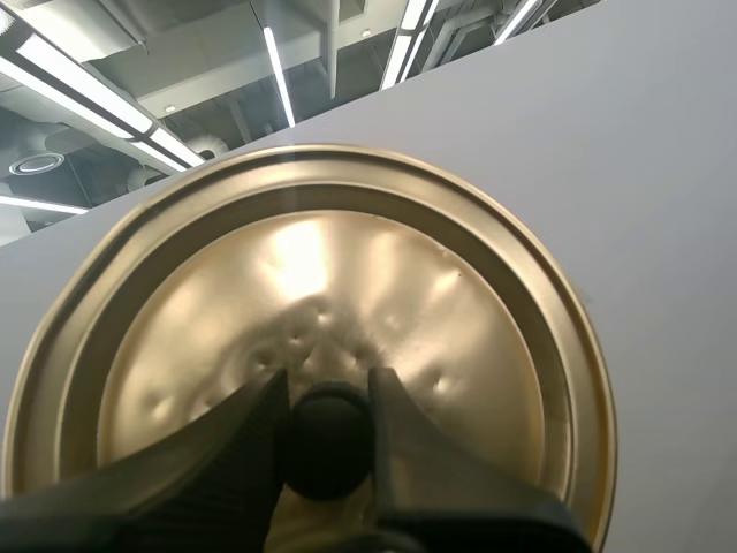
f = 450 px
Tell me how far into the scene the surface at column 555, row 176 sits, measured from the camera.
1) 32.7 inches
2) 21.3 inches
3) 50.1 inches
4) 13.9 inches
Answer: 4
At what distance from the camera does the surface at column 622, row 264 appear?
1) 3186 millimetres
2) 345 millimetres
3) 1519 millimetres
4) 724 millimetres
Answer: 2
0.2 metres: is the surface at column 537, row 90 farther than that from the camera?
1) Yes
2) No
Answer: 1
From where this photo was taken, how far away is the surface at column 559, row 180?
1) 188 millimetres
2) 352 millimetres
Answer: 2
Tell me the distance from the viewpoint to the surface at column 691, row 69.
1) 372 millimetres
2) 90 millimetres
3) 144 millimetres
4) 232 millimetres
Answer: 1
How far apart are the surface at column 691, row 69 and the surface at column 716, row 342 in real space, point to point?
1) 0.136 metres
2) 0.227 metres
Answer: 2
